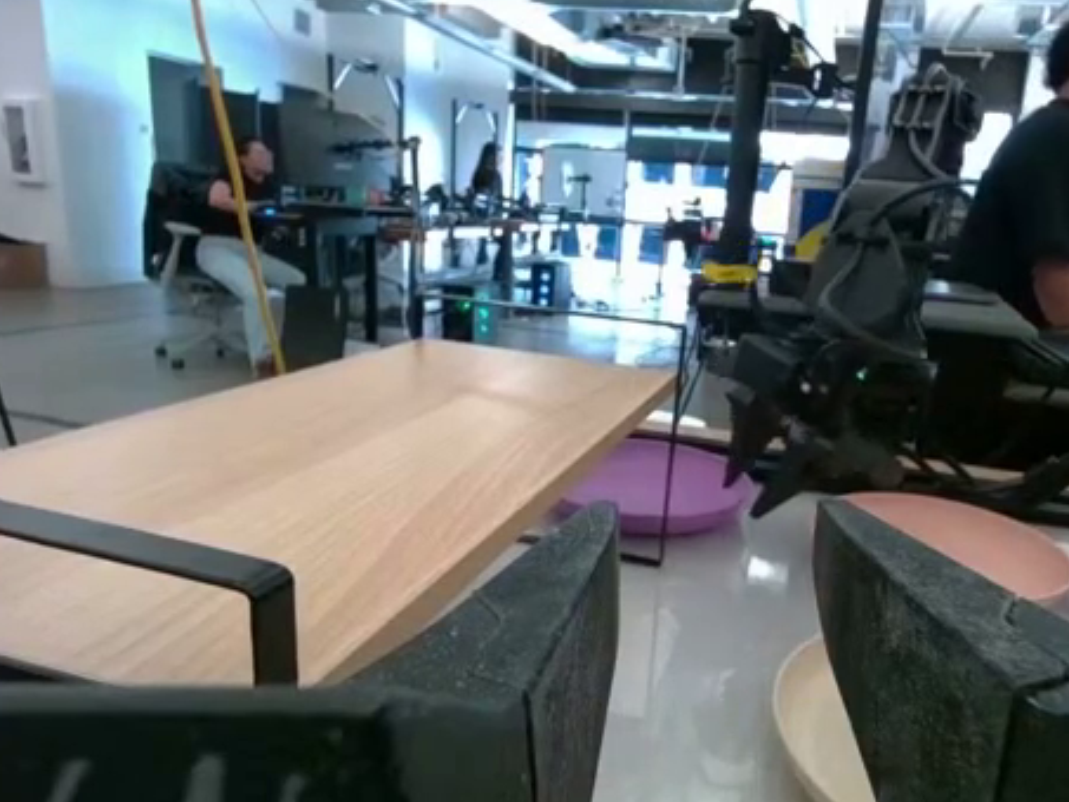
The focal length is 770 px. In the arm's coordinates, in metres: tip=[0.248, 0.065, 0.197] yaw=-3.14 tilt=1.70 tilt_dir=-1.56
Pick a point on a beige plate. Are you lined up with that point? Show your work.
Beige plate: pixel (815, 727)
Where the gripper would land if it went straight down: below the picture
Gap right in the picture ≈ 0.087 m
Gap up in the picture ≈ 0.252 m
Picture right, in the arm's axes = (cos(yaw), sin(yaw)) = (cos(-3.14), sin(-3.14)) = (-1.000, -0.002)
Picture up, in the arm's axes = (-sin(yaw), cos(yaw)) = (0.002, -1.000)
Move = gap right * picture right + gap up * picture up = 0.087 * (-1.000, -0.002) + 0.252 * (0.002, -1.000) = (-0.086, -0.252) m
Goal = tip + move = (0.248, 0.065) + (-0.086, -0.252) = (0.162, -0.187) m
Length of the move = sqrt((-0.086)^2 + (-0.252)^2) = 0.266 m
Lined up (within 0.02 m)? 0.266 >= 0.02, so no
